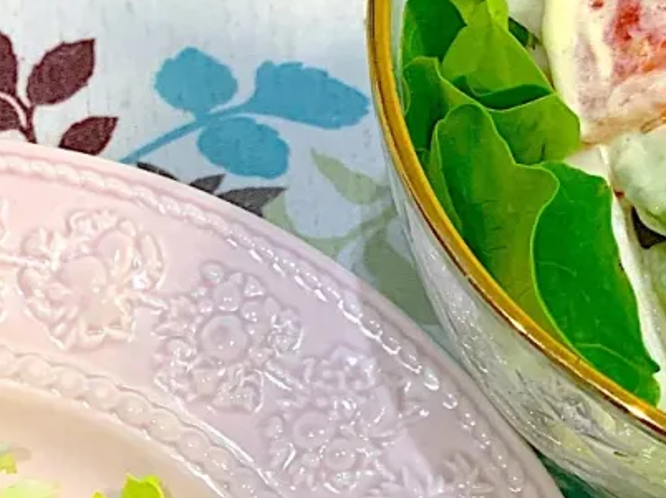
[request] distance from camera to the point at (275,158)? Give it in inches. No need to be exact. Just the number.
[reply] 17
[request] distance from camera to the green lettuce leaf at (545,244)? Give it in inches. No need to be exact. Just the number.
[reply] 14
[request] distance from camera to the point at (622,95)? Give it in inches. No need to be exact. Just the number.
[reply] 14
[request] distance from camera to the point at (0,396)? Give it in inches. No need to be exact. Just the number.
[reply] 15
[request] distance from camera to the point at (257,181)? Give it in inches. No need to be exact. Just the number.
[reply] 17
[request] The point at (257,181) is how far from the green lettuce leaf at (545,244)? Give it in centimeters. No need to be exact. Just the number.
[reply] 10
